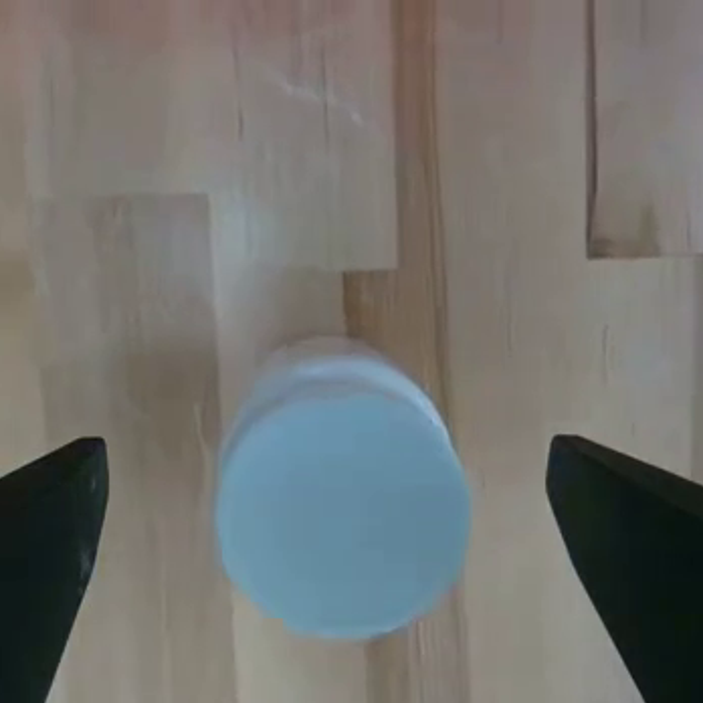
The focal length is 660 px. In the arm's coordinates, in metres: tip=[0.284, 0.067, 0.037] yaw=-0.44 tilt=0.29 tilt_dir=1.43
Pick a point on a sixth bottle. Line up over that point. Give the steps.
Sixth bottle: at (344, 491)
Where the gripper would land: (346, 474)
Error right in the image ≈ -0.001 m
Error up in the image ≈ 0.002 m
Image right, in the arm's axes = (cos(yaw), sin(yaw)) = (cos(-0.44), sin(-0.44)) = (0.905, -0.426)
Image up, in the arm's axes = (-sin(yaw), cos(yaw)) = (0.426, 0.905)
Move = error right × image right + error up × image up = -0.001 × (0.905, -0.426) + 0.002 × (0.426, 0.905) = (0.000, 0.002) m
Target = tip + move = (0.284, 0.067) + (0.000, 0.002) = (0.284, 0.069) m
Length of the move = √(0.000² + 0.002²) = 0.002 m
Lined up to begin with (within 0.02 m)? 0.002 < 0.02, so yes
